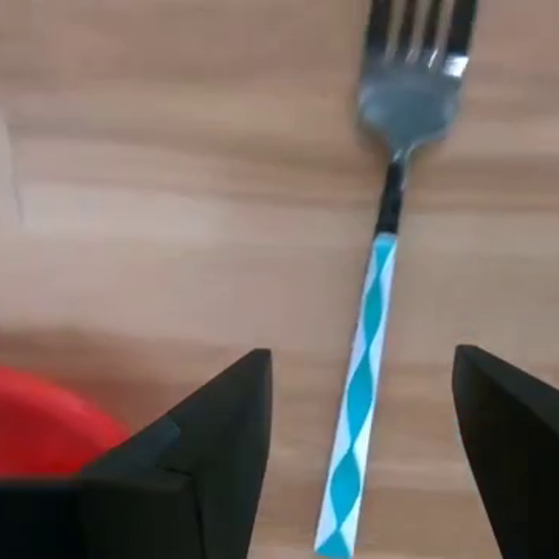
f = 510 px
You point straight at the fork after moving 1.8 centimeters to the right and 6.6 centimeters up.
To point right at the teal-and-white handle, the image-frame shift for the gripper is down.
The gripper's remaining advance to be level with the fork is 5.6 centimeters.
Along the tool axis, the teal-and-white handle sits beyond the tool tip by 4.9 centimeters.
